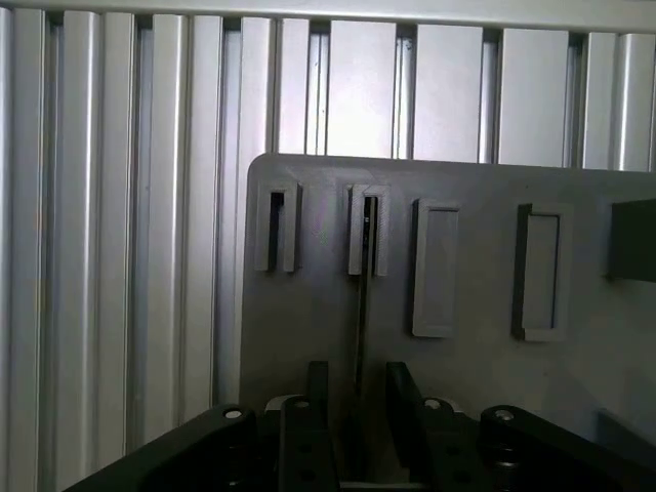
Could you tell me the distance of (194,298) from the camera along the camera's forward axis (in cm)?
18.6

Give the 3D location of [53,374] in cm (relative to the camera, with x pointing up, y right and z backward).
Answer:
(-5.8, -12.7, -18.5)

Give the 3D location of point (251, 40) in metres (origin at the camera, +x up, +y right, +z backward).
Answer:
(0.096, -0.034, -0.183)

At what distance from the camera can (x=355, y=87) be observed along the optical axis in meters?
0.184

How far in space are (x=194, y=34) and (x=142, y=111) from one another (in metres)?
0.042

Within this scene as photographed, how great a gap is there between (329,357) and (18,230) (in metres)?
0.154

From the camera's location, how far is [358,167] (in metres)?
0.176

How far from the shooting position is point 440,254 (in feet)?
0.554

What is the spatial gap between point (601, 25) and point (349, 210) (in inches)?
5.72

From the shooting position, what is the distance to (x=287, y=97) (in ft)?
0.604

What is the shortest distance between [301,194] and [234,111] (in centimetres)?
5.4

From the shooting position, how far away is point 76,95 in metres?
0.182

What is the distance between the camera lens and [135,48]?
0.602ft

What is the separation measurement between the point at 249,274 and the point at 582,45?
0.616ft

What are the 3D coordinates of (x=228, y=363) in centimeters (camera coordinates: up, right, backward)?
(-5.3, -4.6, -18.8)

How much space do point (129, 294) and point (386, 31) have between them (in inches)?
6.66

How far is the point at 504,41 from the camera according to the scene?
0.602 feet

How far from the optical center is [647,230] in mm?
157
